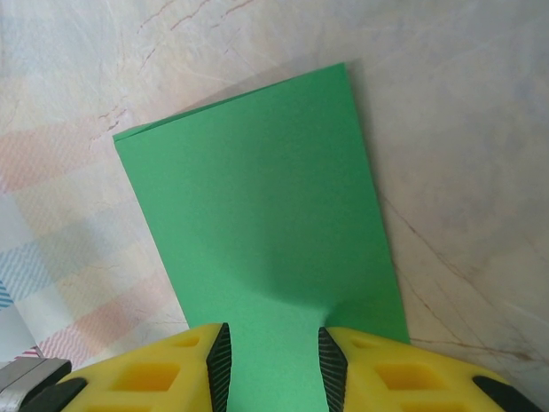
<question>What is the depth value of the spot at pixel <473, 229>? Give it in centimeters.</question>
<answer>5.7 centimeters.</answer>
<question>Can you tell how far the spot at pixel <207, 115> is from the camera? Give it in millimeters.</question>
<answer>84 millimeters.</answer>
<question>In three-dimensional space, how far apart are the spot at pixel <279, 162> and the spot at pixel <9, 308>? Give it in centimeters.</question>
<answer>67.6 centimeters.</answer>
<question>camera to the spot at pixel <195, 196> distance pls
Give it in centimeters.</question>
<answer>10.0 centimeters.</answer>
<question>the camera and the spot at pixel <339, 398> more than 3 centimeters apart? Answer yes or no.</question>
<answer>Yes.</answer>
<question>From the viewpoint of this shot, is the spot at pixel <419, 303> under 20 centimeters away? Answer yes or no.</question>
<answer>Yes.</answer>
